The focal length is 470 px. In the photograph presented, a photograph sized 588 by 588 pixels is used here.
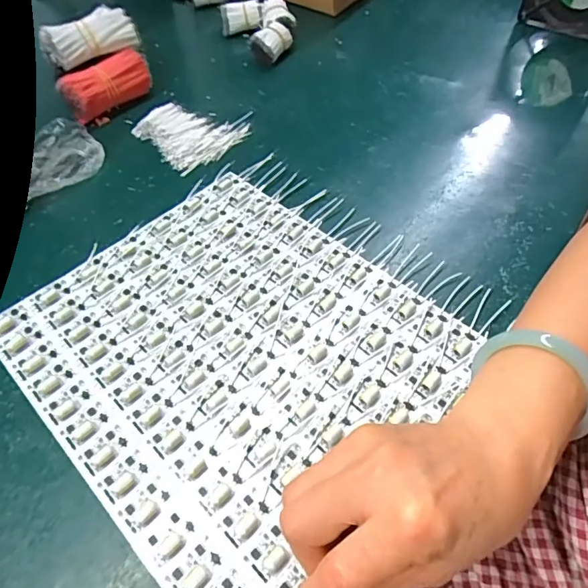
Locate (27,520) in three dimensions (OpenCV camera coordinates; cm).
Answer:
(-15.2, 12.9, 26.7)

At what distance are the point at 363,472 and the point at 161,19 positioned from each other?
0.806 metres

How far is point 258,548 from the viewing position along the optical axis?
252 mm

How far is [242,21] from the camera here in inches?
24.85

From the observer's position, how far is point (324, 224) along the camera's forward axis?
0.399 meters

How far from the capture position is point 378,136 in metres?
0.479

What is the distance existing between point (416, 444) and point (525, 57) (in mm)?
554

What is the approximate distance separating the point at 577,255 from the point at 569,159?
0.187m

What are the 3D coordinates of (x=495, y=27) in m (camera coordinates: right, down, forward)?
(0.268, -0.355, 0.623)

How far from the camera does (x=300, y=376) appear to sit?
0.313 metres

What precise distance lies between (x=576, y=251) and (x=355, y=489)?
223 millimetres

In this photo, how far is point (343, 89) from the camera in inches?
21.11

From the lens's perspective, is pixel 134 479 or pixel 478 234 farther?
pixel 478 234

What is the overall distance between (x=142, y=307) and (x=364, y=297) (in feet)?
0.549

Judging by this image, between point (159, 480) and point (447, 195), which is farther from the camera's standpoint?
point (447, 195)

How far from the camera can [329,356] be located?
32.0 centimetres

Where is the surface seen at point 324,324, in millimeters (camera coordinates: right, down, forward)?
(22, 22, 335)

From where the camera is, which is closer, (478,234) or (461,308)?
(461,308)

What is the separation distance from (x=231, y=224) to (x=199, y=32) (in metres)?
0.472

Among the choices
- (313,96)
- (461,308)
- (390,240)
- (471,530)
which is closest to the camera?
(471,530)

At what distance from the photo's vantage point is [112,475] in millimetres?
279

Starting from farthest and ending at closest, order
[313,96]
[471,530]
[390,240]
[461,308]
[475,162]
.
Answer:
[313,96] → [475,162] → [390,240] → [461,308] → [471,530]

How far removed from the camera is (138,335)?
33.8cm
